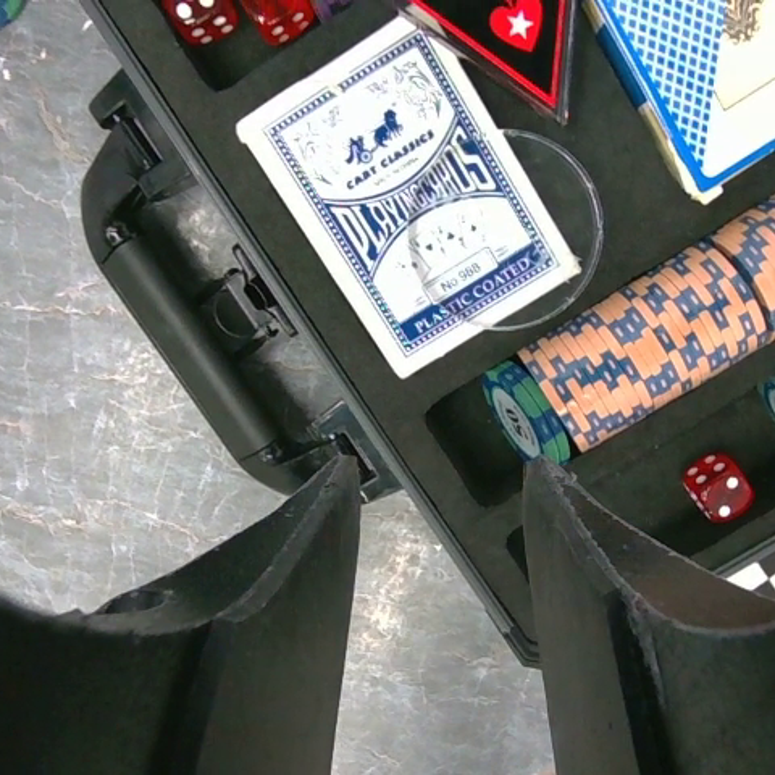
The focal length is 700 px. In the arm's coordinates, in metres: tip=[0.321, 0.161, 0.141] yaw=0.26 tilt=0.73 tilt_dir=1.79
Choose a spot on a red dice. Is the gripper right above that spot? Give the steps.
Red dice: at (716, 480)
Spot straight below the gripper: (435, 404)
Gap right in the picture ≈ 0.098 m
Gap up in the picture ≈ -0.029 m
Picture right, in the arm's axes = (cos(yaw), sin(yaw)) = (cos(0.26), sin(0.26)) = (0.966, 0.257)
Picture up, in the arm's axes = (-sin(yaw), cos(yaw)) = (-0.257, 0.966)
Move = gap right × picture right + gap up × picture up = 0.098 × (0.966, 0.257) + (-0.029) × (-0.257, 0.966) = (0.102, -0.003) m
New position = tip + move = (0.321, 0.161) + (0.102, -0.003) = (0.423, 0.158) m
Length of the move = √(0.102² + (-0.003)²) = 0.102 m
Lined up (within 0.02 m)? 0.102 ≥ 0.02, so no
